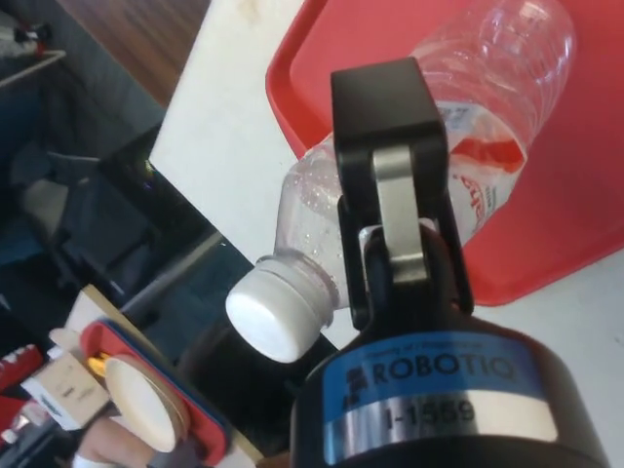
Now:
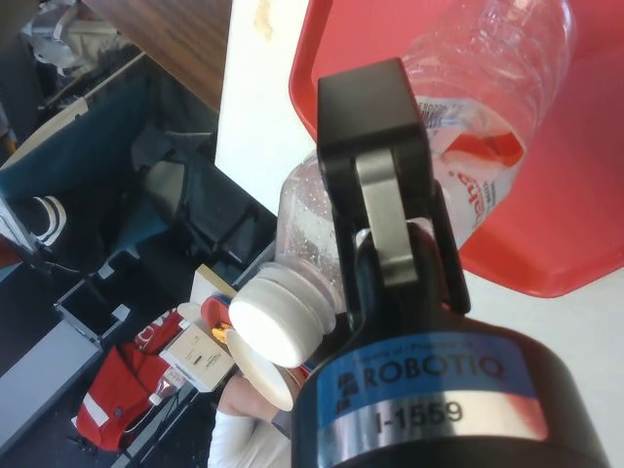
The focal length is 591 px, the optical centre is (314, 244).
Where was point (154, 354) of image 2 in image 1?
[2, 394]
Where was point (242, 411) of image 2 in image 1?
[106, 458]
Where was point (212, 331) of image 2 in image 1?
[88, 361]
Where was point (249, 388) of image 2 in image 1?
[118, 431]
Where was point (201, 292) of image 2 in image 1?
[84, 315]
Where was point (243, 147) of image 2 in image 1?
[189, 143]
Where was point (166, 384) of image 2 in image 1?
[24, 420]
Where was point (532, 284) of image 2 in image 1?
[481, 294]
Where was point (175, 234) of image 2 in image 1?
[43, 263]
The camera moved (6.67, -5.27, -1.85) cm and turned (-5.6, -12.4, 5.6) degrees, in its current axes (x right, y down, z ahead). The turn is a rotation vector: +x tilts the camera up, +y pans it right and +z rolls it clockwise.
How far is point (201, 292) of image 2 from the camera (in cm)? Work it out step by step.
Match in image 1: (84, 315)
Lens distortion: small
With the camera's turn undone = (84, 315) rotated by (5.6, 12.4, -5.6) degrees = (228, 269)
Shift in x = 228 - 201 = 27 px
Pixels from centre = 228 - 314 = -86 px
Depth = (focal length · move right - pixels from centre · move ahead) / shift = (591 · 6.67 - (-86) · (-1.85)) / 27 = (3941.97 - 159.1) / 27 = 3782.87 / 27 = 140.1 cm
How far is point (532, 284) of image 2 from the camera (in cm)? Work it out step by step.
Match in image 1: (481, 294)
Lens distortion: small
With the camera's turn undone = (481, 294) rotated by (5.6, 12.4, -5.6) degrees = (632, 213)
Shift in x = 632 - 532 = 100 px
Pixels from centre = 632 - 314 = 318 px
Depth = (focal length · move right - pixels from centre · move ahead) / shift = (591 · 6.67 - 318 · (-1.85)) / 100 = (3941.97 - (-588.3)) / 100 = 4530.27 / 100 = 45.3 cm
